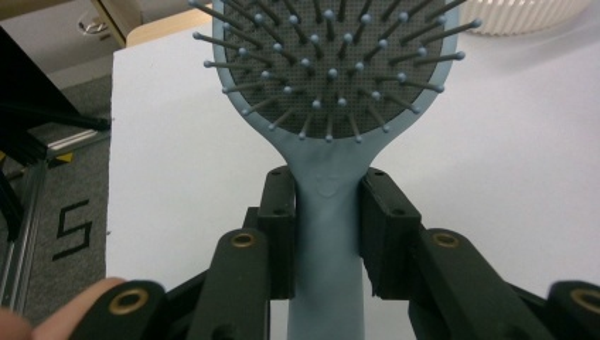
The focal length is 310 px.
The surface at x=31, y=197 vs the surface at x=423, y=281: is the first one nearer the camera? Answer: no
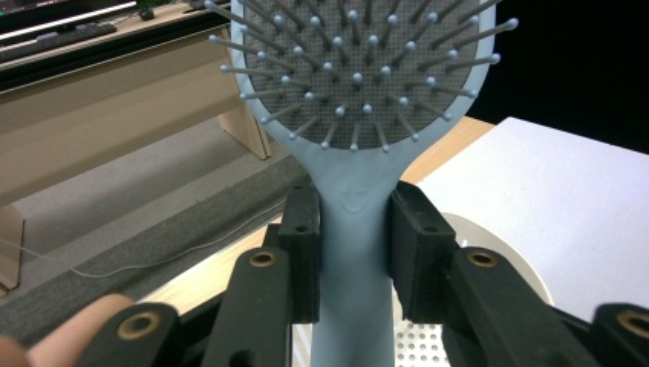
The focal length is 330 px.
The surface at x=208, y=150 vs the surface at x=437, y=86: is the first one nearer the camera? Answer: no
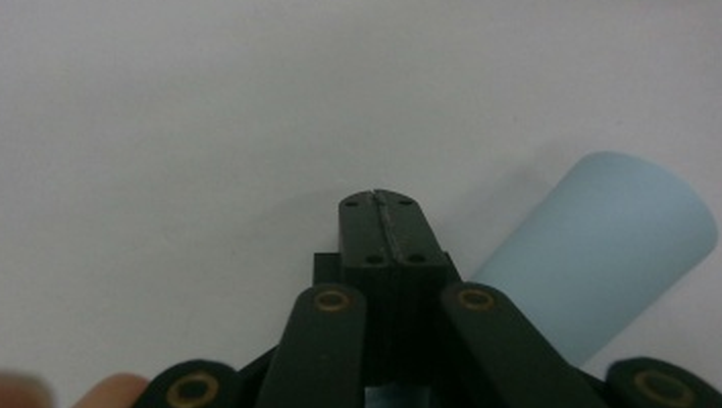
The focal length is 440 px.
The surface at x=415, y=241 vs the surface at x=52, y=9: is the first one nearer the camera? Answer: yes
